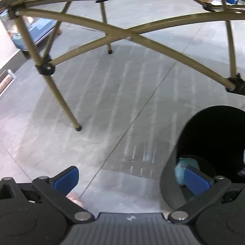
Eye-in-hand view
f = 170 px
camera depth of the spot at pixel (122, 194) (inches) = 19
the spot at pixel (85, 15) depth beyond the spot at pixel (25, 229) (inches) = 40
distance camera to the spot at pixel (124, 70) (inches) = 28
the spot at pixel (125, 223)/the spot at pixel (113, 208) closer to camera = spot at pixel (125, 223)
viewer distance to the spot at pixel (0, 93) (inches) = 29
